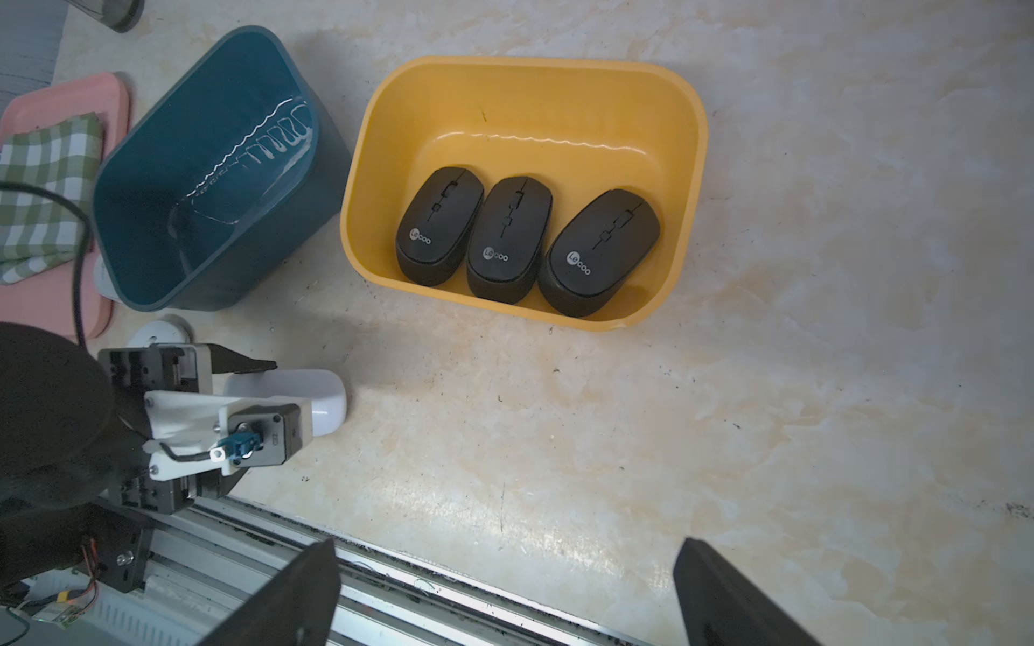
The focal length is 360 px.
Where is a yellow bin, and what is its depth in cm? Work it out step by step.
Pixel: (594, 126)
Endpoints: (358, 139), (693, 214)
Size in the image = √((693 - 358)² + (214 - 139)²) = 343 px
Physical size ≈ 24.3 cm
Distance from the camera = focal length · physical size / size in the image = 360 · 24.3 / 343 = 25.5 cm
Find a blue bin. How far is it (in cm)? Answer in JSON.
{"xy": [221, 182], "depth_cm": 38.6}
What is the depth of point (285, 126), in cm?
36.5
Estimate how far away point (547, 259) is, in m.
0.27
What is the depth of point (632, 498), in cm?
26.7
